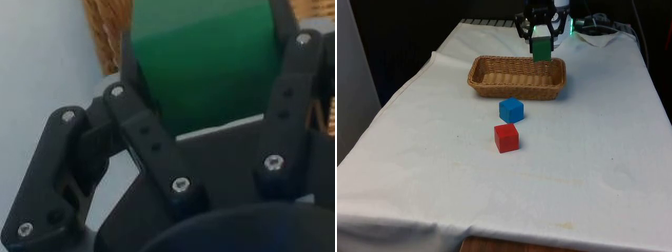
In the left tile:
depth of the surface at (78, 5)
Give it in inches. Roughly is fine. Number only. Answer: 17
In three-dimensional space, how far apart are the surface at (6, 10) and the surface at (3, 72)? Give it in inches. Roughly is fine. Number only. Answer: 2
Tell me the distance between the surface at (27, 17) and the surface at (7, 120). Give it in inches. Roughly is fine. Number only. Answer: 4
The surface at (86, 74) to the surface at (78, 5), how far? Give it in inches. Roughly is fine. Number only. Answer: 2
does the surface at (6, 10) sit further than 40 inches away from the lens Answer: no
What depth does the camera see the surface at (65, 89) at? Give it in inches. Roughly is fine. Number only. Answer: 18
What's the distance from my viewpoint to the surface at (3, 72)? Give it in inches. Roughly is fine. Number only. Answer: 18
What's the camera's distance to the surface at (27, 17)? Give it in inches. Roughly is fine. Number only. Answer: 17
